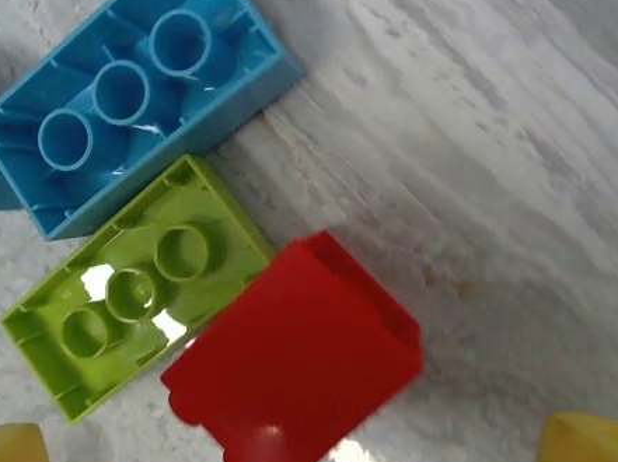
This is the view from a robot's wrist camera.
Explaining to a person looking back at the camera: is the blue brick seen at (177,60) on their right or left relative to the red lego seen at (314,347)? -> right
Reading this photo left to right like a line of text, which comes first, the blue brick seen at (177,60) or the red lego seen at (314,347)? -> the blue brick
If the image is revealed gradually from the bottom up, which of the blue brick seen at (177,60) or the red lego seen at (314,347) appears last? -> the blue brick
